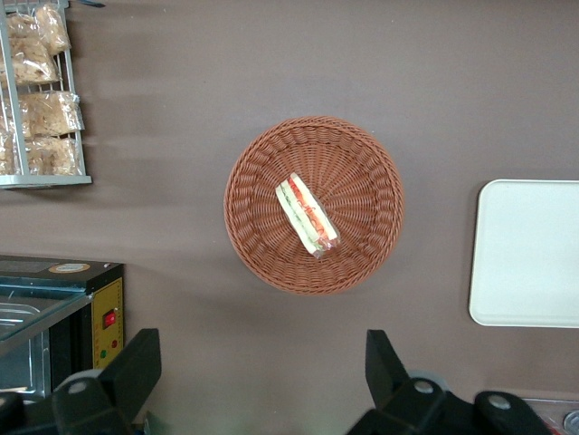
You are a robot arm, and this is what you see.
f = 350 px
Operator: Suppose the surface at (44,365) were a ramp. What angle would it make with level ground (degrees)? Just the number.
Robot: 14
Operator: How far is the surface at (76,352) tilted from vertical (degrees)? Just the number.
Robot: 66
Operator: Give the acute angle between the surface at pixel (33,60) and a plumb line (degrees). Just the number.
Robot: 57
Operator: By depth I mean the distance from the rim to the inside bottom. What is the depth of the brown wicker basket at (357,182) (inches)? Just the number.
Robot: 1.7
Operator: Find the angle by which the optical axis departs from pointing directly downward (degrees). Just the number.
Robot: 7
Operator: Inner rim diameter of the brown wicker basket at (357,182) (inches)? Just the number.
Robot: 10.9
